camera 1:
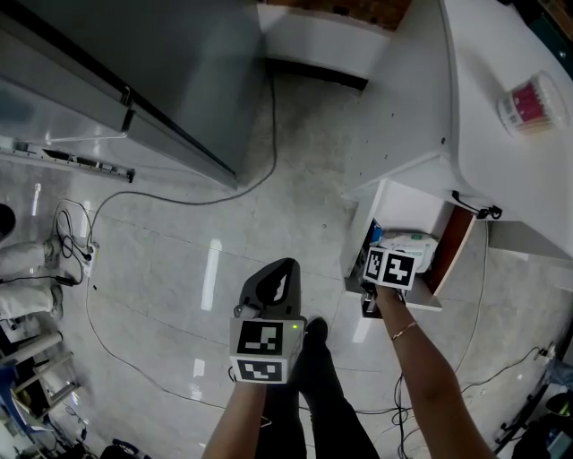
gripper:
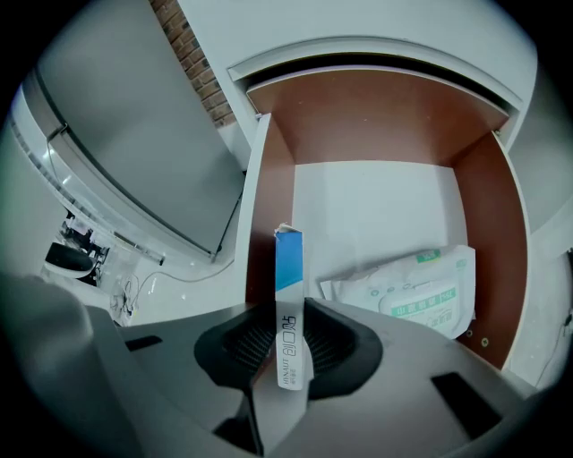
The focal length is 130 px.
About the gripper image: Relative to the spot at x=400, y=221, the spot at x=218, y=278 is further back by 402 millimeters.
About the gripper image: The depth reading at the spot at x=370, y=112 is 99 millimeters.
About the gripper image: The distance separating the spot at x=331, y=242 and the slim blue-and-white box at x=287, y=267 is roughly 78 millimeters.
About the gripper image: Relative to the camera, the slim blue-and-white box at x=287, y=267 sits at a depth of 96 millimeters.
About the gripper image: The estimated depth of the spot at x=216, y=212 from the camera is 601 millimeters.
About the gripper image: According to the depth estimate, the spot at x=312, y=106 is 104 millimeters from the camera.
